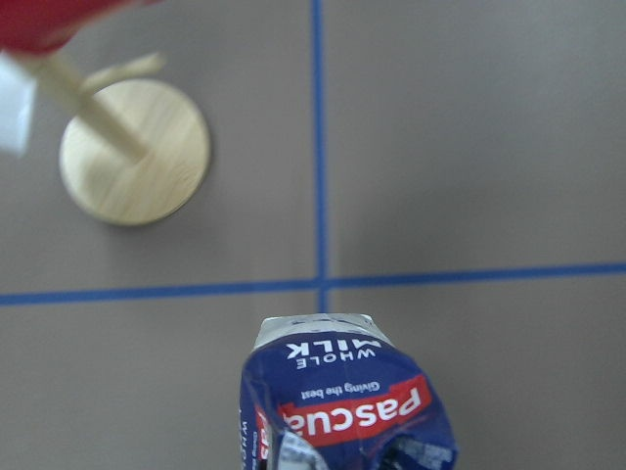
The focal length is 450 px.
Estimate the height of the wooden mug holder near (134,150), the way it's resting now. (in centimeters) roughly 17.0 cm
